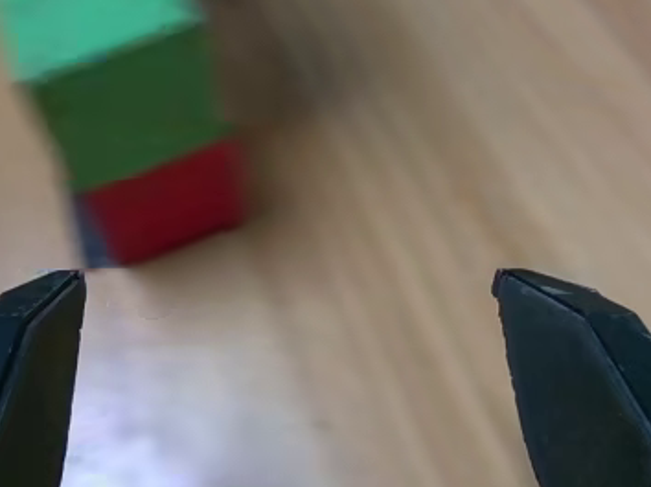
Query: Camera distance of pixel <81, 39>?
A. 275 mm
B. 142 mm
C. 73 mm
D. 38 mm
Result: B
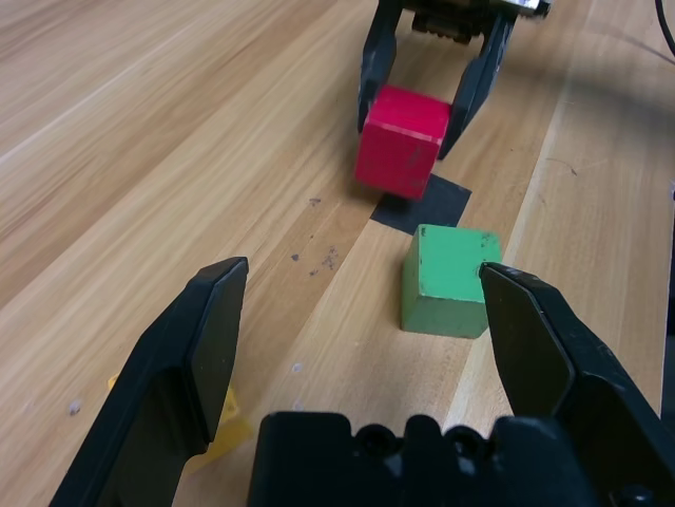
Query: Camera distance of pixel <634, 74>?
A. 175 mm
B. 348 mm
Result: B
